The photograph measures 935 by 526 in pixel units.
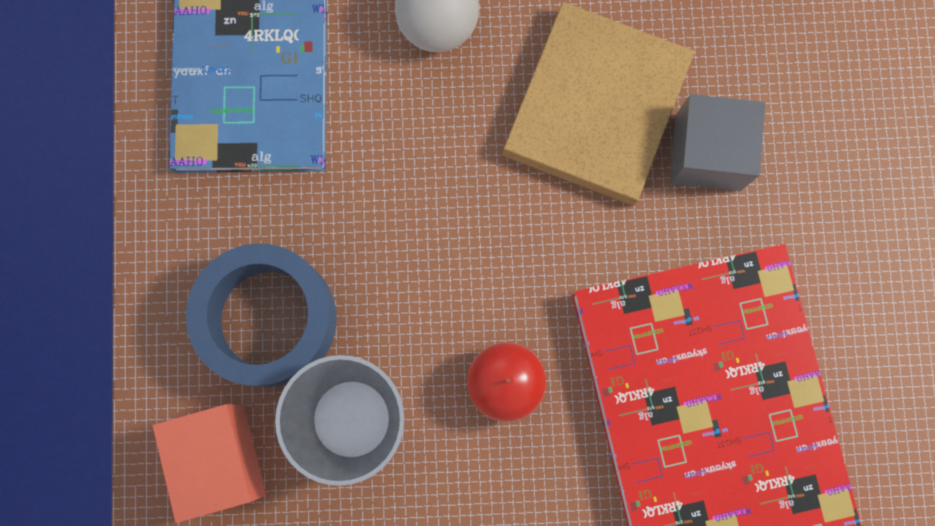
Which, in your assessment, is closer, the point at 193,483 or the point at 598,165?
the point at 193,483

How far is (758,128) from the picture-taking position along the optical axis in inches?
31.54

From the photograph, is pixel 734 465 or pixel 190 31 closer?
pixel 734 465

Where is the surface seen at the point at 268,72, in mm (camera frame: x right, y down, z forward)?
(-160, -153, 851)

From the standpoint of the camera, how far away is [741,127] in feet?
2.629

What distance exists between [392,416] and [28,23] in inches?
46.34

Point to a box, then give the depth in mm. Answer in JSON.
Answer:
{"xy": [598, 104], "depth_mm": 839}

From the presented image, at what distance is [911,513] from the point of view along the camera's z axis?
817 millimetres

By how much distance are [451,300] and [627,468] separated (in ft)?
0.617

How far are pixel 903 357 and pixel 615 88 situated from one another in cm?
31.1

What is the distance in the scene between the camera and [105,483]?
1559 mm

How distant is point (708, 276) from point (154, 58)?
481mm

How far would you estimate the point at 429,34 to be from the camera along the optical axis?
81.9 cm

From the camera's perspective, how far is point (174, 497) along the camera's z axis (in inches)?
29.99

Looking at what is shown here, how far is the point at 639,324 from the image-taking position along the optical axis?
810 mm

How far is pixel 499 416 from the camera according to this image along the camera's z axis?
787mm

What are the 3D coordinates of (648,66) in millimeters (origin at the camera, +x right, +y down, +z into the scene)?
(144, -156, 843)

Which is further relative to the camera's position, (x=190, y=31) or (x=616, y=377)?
(x=190, y=31)
